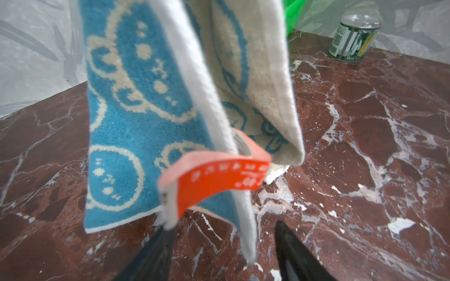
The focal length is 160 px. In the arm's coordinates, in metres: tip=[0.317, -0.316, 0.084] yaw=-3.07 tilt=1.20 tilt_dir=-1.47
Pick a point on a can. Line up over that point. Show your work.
Can: at (358, 28)
Where the gripper would land: (228, 253)
Error right in the image ≈ 0.267 m
Error up in the image ≈ 0.328 m
Image right, in the arm's axes = (cos(yaw), sin(yaw)) = (cos(-3.07), sin(-3.07)) = (-0.997, -0.072)
Image up, in the arm's axes = (-sin(yaw), cos(yaw)) = (0.072, -0.997)
Move = error right · image right + error up · image up = 0.267 · (-0.997, -0.072) + 0.328 · (0.072, -0.997) = (-0.243, -0.346) m
Target = tip + move = (0.317, -0.316) + (-0.243, -0.346) = (0.074, -0.662) m
Distance to move = √((-0.243)² + (-0.346)²) = 0.423 m
Lined up before the move (within 0.02 m)? 0.423 ≥ 0.02, so no
